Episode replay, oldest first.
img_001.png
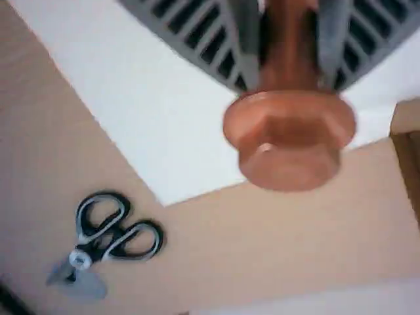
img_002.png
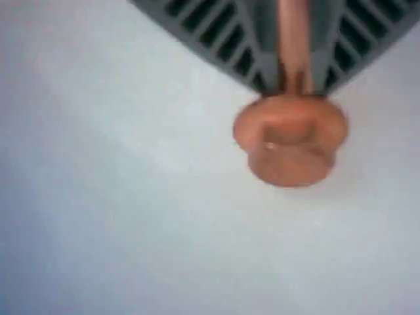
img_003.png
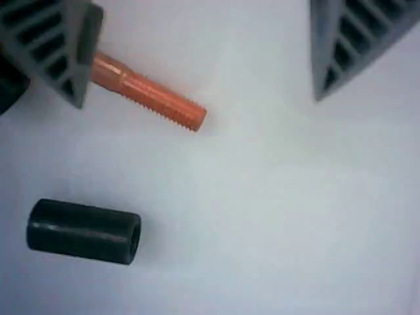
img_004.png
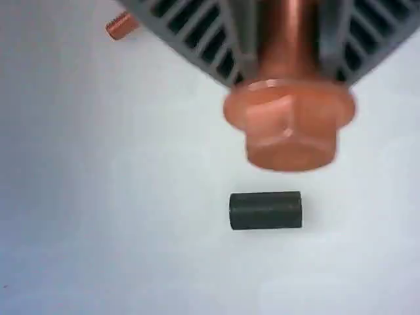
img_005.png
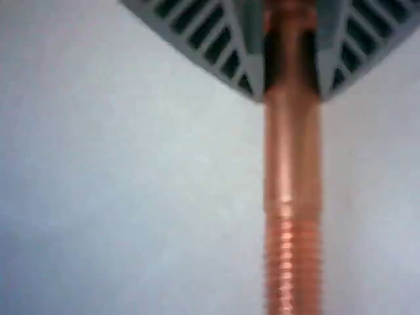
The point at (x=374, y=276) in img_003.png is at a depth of 18.4 cm.
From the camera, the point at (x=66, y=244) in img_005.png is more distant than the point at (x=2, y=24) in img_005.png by 4.5 cm.
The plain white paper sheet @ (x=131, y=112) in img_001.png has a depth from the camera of 26.4 cm.
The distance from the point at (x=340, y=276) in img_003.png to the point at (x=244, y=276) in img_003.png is 6.0 cm.
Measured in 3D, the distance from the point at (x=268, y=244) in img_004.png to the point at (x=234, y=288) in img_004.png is 5.5 cm.
